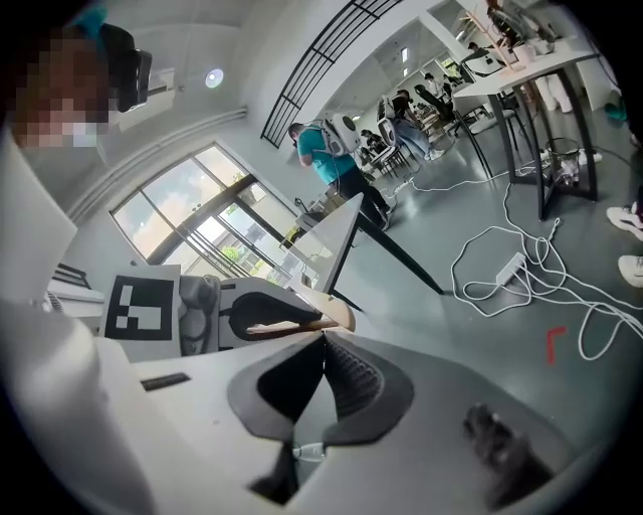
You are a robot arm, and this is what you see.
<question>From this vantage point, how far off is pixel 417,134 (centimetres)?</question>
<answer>177</answer>
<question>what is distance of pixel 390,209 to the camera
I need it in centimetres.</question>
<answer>200</answer>
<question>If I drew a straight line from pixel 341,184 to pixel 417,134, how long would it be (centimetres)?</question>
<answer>168</answer>
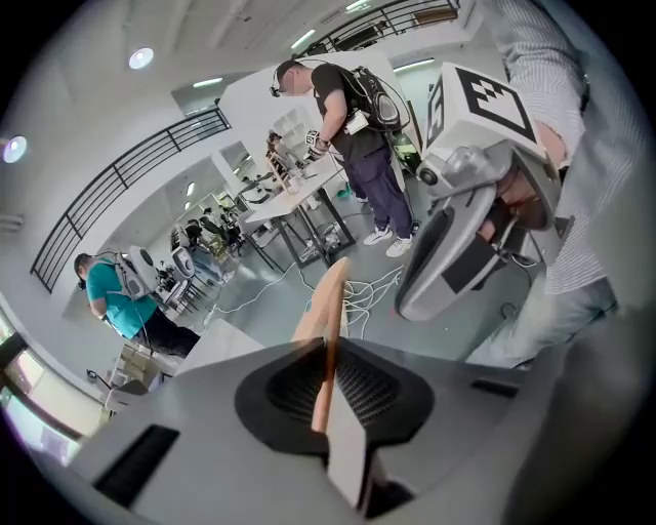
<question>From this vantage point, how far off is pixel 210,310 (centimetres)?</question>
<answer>215</answer>
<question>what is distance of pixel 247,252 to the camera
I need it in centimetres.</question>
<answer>315</answer>
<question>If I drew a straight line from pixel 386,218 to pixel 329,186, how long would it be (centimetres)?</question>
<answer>207</answer>
